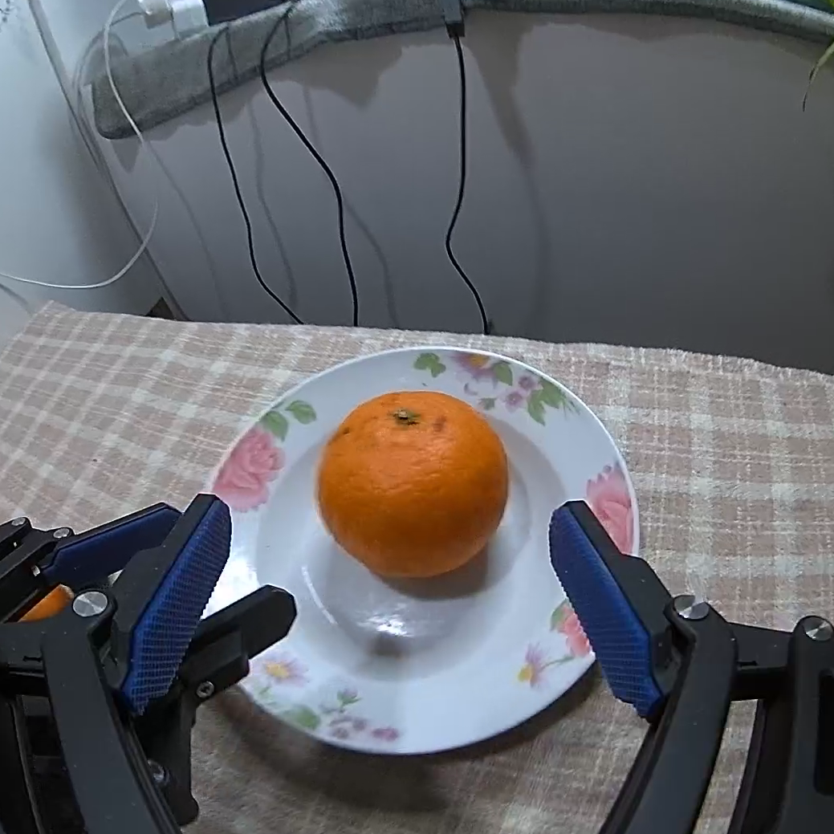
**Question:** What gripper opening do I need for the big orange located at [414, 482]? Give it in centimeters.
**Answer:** 7.0

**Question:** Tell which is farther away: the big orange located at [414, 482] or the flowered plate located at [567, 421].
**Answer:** flowered plate

